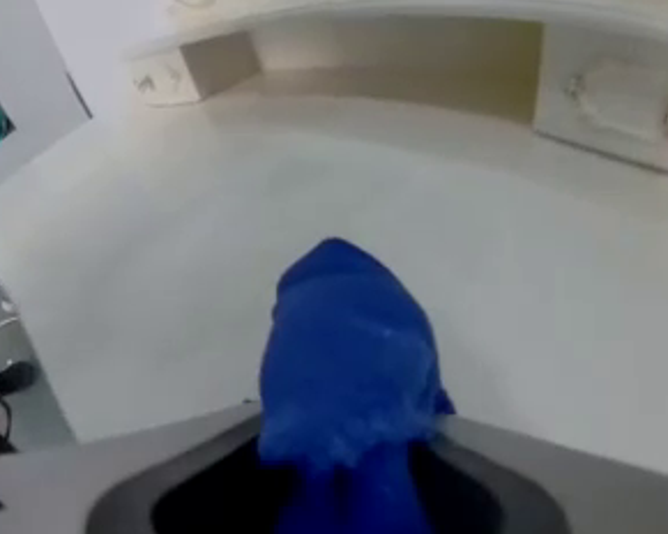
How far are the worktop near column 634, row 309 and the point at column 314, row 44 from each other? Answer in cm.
41.5 centimetres.
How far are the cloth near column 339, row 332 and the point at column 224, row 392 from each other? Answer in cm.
7.5 centimetres.
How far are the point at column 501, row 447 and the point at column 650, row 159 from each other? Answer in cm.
20.4 centimetres.
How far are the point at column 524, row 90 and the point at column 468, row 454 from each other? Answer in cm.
29.6 centimetres.
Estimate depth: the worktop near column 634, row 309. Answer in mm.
123 millimetres.
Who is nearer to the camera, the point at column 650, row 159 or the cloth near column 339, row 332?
The cloth near column 339, row 332.
